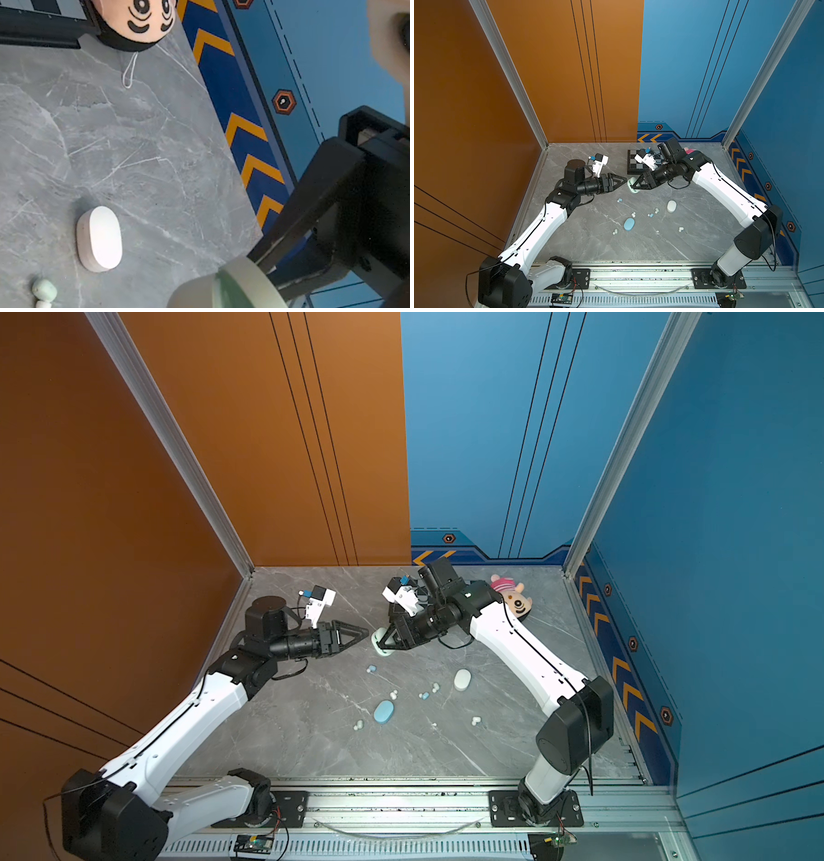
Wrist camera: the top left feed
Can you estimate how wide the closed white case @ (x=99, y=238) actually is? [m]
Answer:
0.043 m
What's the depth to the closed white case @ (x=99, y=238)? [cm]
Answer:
40.7 cm
